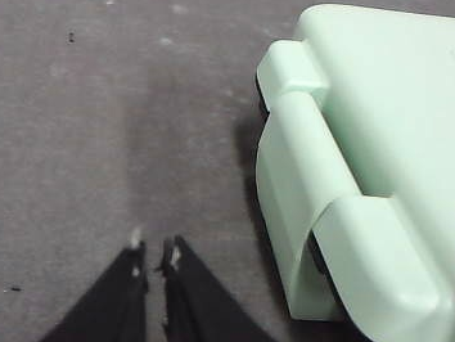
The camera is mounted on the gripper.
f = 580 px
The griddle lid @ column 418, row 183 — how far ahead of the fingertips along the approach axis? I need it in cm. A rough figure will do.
8 cm.
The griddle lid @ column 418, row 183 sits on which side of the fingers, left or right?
Right.
